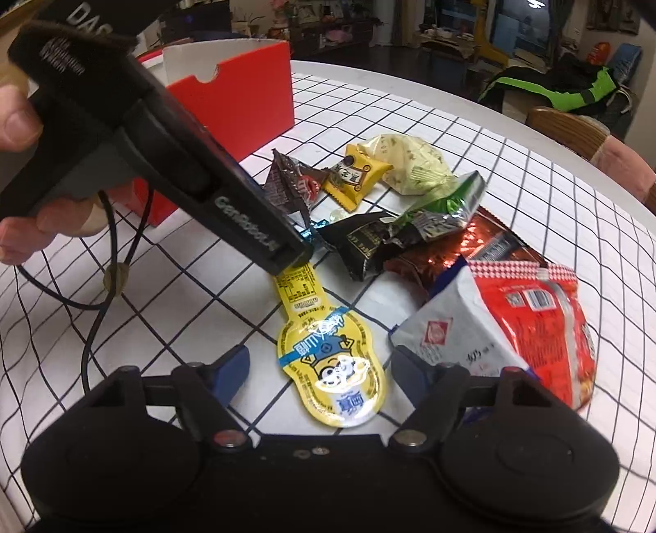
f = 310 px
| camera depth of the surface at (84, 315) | 18.8 cm |
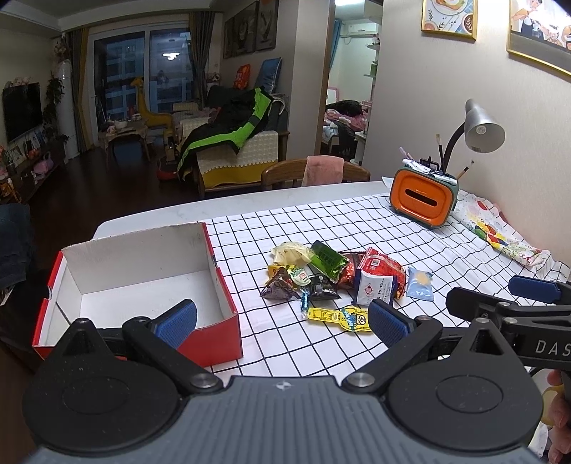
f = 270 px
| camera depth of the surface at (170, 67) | 369.6 cm |
